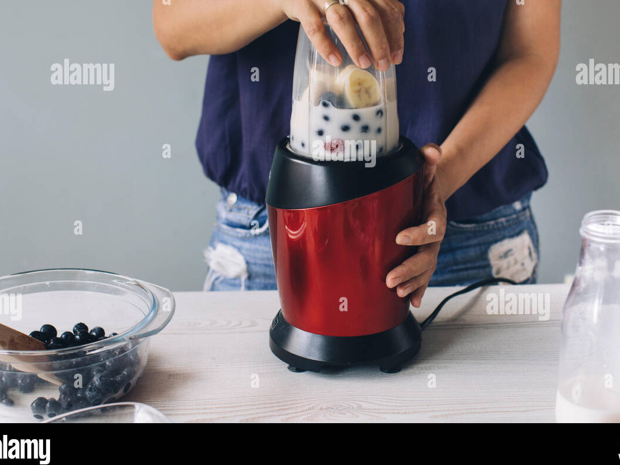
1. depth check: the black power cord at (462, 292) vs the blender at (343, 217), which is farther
black power cord
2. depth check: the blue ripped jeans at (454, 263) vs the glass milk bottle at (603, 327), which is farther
blue ripped jeans
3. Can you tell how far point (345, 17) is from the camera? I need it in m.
0.918
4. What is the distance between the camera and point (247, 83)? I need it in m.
1.253
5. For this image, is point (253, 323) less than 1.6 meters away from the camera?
yes
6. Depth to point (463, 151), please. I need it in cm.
118.1
